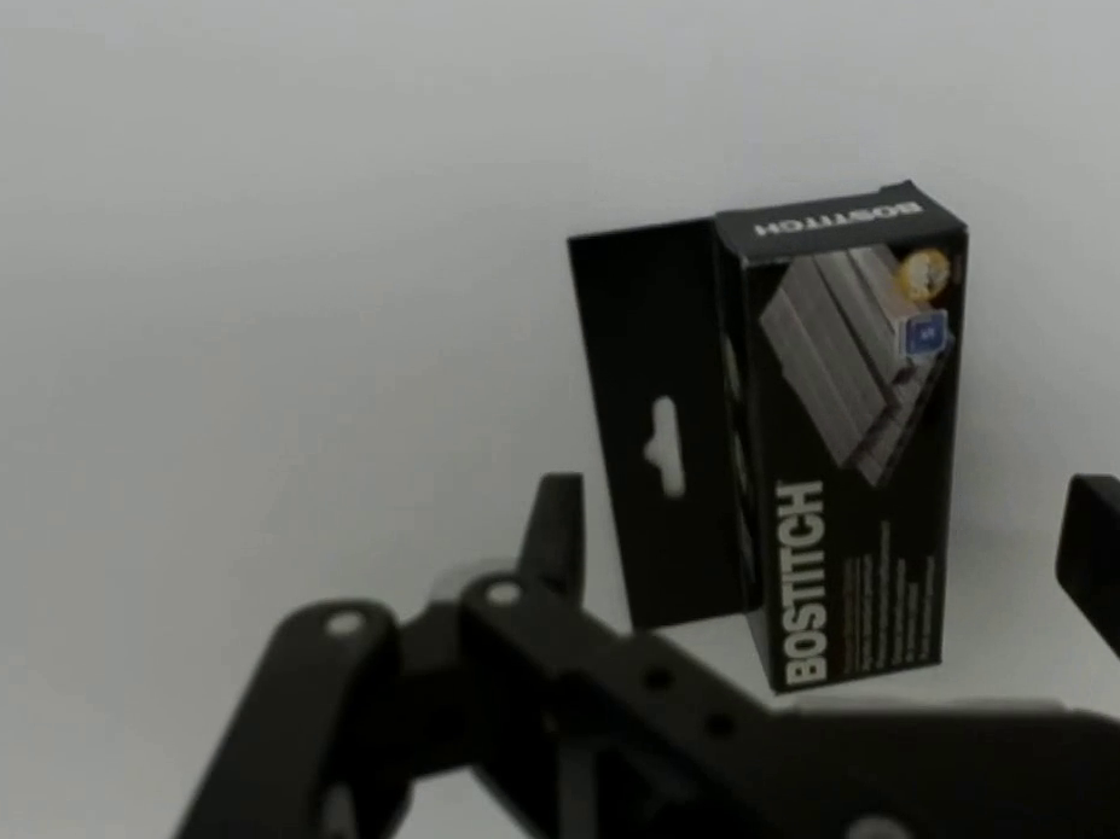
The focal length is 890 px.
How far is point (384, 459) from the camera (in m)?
0.200
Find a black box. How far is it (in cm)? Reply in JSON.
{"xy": [772, 315], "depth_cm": 16.5}
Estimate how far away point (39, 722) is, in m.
0.227
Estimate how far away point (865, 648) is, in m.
0.208
